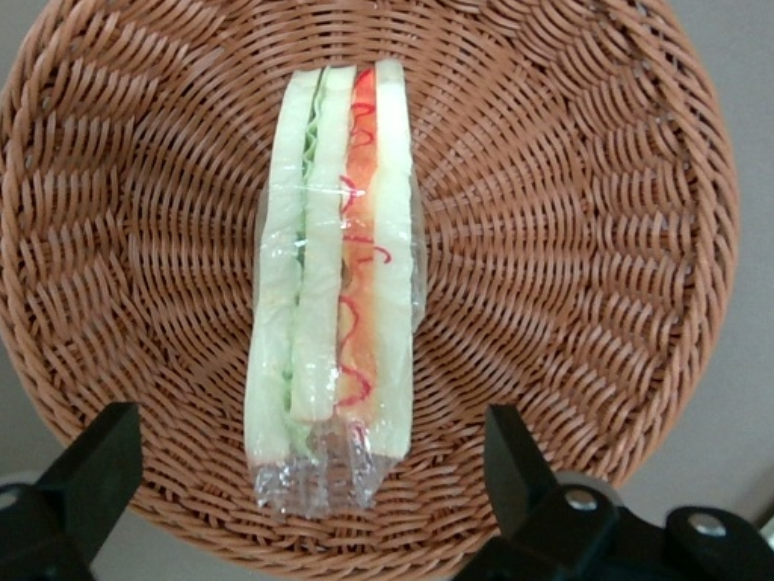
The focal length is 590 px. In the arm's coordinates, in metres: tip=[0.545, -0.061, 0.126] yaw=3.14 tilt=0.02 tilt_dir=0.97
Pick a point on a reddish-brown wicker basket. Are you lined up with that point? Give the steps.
Reddish-brown wicker basket: pixel (102, 158)
Going straight down, the gripper lands at: (317, 413)
Error right in the picture ≈ -0.101 m
Error up in the picture ≈ 0.065 m
Picture right, in the arm's axes = (cos(yaw), sin(yaw)) = (cos(3.14), sin(3.14)) = (-1.000, 0.002)
Picture up, in the arm's axes = (-sin(yaw), cos(yaw)) = (-0.002, -1.000)
Move = error right · picture right + error up · picture up = -0.101 · (-1.000, 0.002) + 0.065 · (-0.002, -1.000) = (0.101, -0.065) m
Goal = tip + move = (0.545, -0.061) + (0.101, -0.065) = (0.646, -0.126) m
Distance to move = √(0.101² + (-0.065)²) = 0.120 m
Lined up (within 0.02 m)? 0.120 ≥ 0.02, so no
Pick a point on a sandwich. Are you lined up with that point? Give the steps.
Sandwich: pixel (334, 294)
Going straight down, the gripper lands at: (317, 413)
Error right in the picture ≈ 0.005 m
Error up in the picture ≈ 0.027 m
Picture right, in the arm's axes = (cos(yaw), sin(yaw)) = (cos(3.14), sin(3.14)) = (-1.000, 0.002)
Picture up, in the arm's axes = (-sin(yaw), cos(yaw)) = (-0.002, -1.000)
Move = error right · picture right + error up · picture up = 0.005 · (-1.000, 0.002) + 0.027 · (-0.002, -1.000) = (-0.005, -0.027) m
Goal = tip + move = (0.545, -0.061) + (-0.005, -0.027) = (0.540, -0.088) m
Distance to move = √((-0.005)² + (-0.027)²) = 0.027 m
Lined up (within 0.02 m)? 0.027 ≥ 0.02, so no
